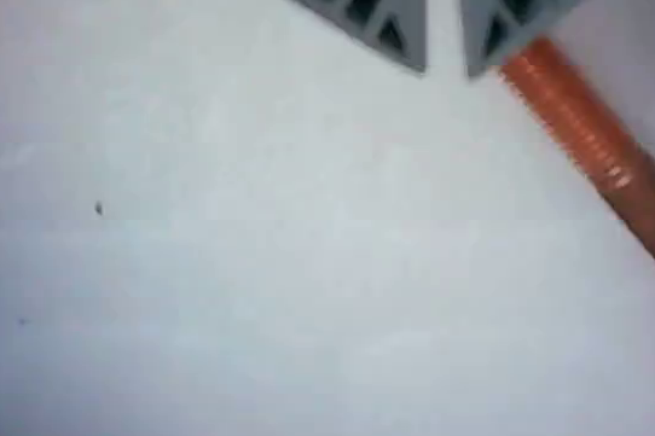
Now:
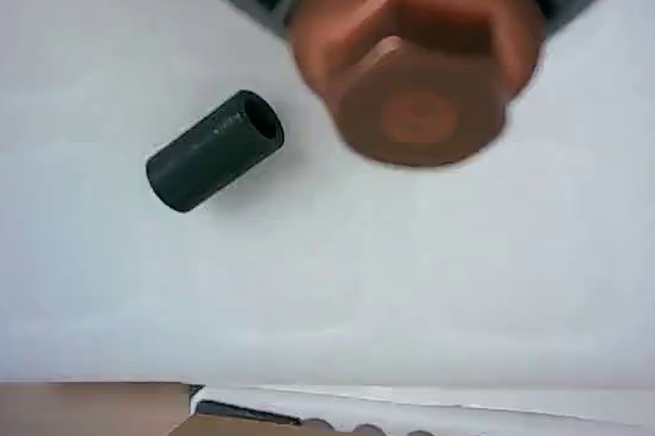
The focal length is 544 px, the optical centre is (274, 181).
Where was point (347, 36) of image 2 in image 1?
moved
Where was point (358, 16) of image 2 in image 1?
moved
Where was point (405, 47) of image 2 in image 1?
moved
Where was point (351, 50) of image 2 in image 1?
moved
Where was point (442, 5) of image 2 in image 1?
moved
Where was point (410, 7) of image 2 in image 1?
moved
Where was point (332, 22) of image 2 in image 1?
moved
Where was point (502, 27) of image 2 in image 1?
moved
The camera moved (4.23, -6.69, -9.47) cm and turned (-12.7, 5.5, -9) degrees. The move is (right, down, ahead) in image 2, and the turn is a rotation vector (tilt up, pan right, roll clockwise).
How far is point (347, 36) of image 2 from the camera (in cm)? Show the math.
In image 1: it moved, so can't triangulate
Depth by eye ≈ 6.7 cm
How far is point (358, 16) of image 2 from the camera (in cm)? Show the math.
In image 1: it moved, so can't triangulate
Depth by eye ≈ 6.6 cm
